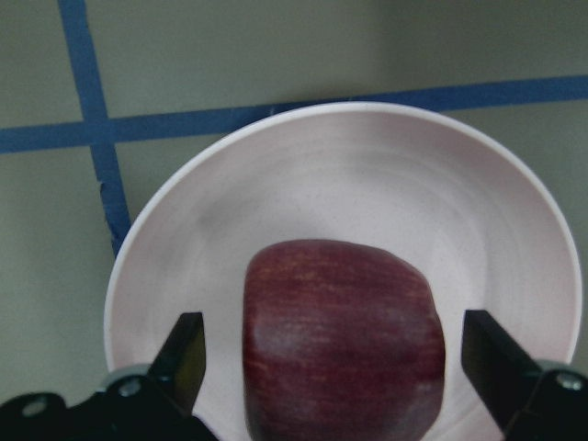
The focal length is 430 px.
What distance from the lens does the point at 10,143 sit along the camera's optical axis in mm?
173

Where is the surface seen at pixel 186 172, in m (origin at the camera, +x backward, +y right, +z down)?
(-0.156, -0.042, -0.017)

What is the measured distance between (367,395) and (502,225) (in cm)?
10.1

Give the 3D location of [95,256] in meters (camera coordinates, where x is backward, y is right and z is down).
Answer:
(-0.190, -0.091, 0.017)

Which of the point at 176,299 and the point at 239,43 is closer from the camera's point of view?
the point at 239,43

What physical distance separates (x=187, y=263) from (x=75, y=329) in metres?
0.07

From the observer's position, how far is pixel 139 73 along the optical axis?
0.550 feet

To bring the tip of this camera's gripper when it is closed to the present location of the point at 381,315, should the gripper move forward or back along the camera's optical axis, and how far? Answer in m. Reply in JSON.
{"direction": "back", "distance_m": 0.032}

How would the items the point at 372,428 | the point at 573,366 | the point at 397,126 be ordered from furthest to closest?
the point at 573,366, the point at 397,126, the point at 372,428

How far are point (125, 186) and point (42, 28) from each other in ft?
0.21

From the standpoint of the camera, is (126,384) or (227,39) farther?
(227,39)

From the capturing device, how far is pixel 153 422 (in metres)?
0.08

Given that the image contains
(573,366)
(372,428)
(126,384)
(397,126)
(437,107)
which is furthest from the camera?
(573,366)

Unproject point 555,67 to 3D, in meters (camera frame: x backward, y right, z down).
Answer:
(-0.177, 0.105, -0.063)

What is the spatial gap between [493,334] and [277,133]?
0.321 feet

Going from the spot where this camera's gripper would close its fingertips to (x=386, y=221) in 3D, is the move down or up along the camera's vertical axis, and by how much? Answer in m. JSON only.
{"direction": "up", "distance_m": 0.037}

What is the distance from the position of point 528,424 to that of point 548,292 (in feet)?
0.42

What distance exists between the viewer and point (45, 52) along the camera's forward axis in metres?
0.16

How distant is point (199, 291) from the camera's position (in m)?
0.19

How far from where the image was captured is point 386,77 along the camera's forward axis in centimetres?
17.4

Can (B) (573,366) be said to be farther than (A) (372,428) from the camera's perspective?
Yes

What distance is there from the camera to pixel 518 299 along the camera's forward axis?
7.65 inches

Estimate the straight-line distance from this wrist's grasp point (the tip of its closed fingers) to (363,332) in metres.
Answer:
0.04

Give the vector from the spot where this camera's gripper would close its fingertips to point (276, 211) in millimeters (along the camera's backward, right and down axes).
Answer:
(-23, -22, -42)

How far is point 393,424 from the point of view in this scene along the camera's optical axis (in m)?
0.12

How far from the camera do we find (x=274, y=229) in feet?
0.61

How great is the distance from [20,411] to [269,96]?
13.1 centimetres
